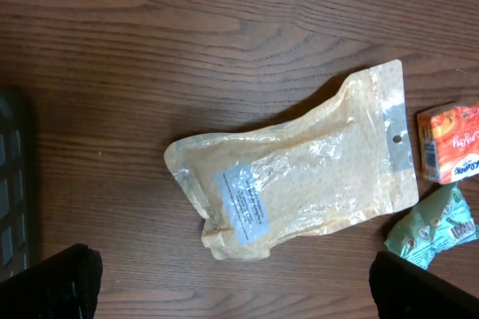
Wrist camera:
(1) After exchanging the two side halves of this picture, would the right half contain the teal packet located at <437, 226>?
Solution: no
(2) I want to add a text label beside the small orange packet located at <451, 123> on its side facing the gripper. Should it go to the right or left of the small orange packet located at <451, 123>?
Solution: left
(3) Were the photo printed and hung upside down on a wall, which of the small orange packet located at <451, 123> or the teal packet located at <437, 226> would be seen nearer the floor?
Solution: the small orange packet
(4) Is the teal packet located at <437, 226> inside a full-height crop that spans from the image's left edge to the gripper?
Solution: no
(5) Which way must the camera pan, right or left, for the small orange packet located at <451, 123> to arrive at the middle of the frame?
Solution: right
